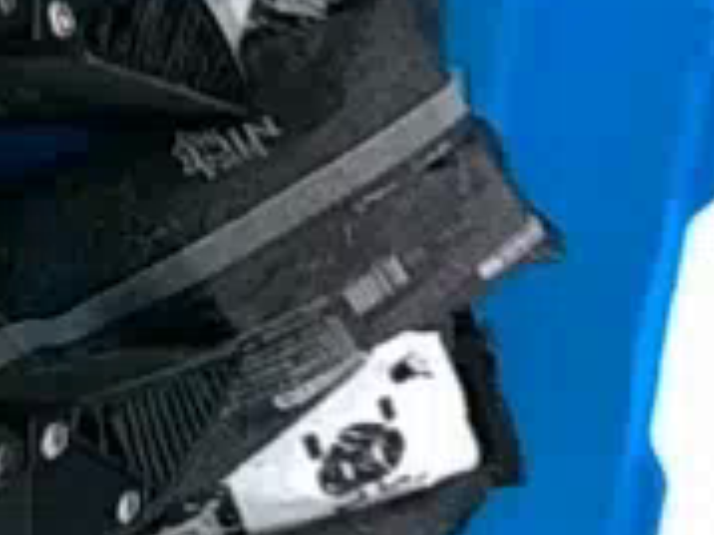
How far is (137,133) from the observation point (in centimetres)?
20.2

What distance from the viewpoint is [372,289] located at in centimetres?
20.4

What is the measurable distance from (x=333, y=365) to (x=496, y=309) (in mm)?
91

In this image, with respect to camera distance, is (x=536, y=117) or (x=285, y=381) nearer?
(x=285, y=381)

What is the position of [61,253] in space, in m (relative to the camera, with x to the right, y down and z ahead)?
(-0.061, -0.003, 0.197)

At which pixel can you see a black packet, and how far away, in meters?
(333,205), 0.197 meters

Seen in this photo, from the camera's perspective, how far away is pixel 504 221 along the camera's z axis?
0.214 meters

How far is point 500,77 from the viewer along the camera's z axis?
0.271 metres

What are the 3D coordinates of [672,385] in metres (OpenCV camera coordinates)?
(0.144, 0.055, 0.381)

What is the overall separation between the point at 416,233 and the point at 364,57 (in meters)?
0.042

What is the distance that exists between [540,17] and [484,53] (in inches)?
0.84

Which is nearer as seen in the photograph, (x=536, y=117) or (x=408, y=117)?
(x=408, y=117)

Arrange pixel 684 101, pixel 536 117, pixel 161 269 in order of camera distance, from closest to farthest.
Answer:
1. pixel 161 269
2. pixel 684 101
3. pixel 536 117

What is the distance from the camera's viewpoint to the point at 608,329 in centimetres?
25.5

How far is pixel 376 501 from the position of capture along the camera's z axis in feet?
0.798

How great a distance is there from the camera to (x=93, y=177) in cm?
20.0

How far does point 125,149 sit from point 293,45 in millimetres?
43

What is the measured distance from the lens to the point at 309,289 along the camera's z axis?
0.199 metres
